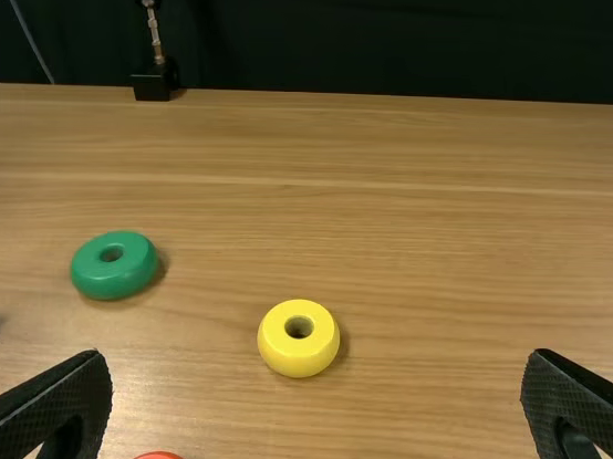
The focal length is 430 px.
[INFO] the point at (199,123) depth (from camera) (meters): 0.515
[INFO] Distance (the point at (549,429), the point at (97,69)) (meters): 0.788
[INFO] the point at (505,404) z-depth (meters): 0.240
